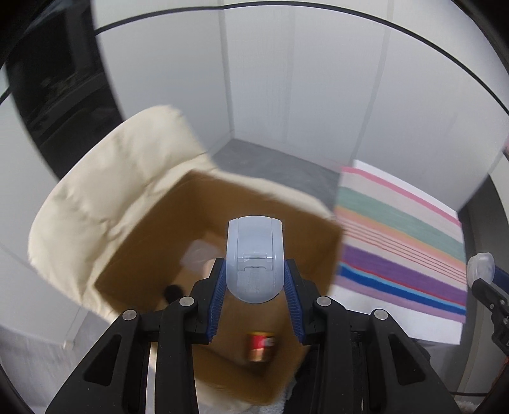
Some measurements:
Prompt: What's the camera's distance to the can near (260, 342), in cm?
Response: Around 32.0 centimeters.

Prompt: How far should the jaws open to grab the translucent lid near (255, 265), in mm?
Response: Around 35 millimeters.

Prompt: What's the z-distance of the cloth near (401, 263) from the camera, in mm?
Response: Around 407 millimeters.

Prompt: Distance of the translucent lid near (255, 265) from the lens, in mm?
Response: Around 114 millimeters.

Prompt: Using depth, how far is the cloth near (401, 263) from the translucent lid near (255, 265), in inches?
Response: Around 20.0 inches.

